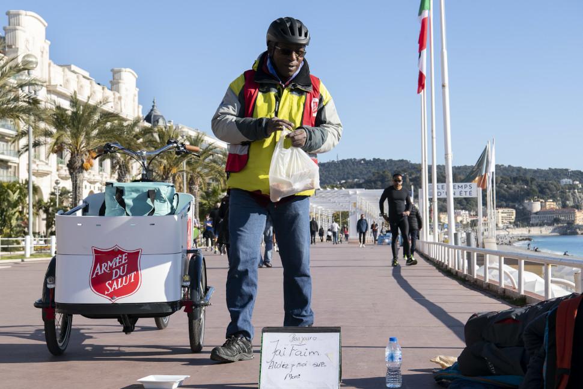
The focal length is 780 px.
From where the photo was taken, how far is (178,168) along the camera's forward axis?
46938 mm

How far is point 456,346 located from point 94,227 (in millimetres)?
2775

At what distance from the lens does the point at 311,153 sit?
17.4 feet

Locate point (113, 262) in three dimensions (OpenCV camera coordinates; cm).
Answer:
(-121, 46, 525)

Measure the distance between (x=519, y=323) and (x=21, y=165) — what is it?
60.0m

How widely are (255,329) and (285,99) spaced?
96.5 inches

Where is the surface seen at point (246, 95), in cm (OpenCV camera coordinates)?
(-31, -67, 527)

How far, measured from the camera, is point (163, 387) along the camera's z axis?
4246mm

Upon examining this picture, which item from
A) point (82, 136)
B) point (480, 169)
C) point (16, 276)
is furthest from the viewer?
point (480, 169)

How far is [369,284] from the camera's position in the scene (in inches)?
490

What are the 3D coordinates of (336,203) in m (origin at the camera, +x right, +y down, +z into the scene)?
(4.48, 0.90, 77.81)

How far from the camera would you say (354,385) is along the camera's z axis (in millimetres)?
4363

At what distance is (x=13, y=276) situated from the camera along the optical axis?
16.1m

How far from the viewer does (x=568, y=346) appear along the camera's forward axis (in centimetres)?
320

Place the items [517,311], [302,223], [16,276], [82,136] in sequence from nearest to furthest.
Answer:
[517,311], [302,223], [16,276], [82,136]

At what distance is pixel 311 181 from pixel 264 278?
30.1 ft

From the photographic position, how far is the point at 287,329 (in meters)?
4.10

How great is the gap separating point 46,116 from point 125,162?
33.6 feet

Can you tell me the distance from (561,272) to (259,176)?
5.65 meters

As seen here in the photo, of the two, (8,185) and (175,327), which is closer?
(175,327)

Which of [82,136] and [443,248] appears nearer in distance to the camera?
[443,248]

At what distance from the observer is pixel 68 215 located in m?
5.45

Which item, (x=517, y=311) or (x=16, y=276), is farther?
(x=16, y=276)
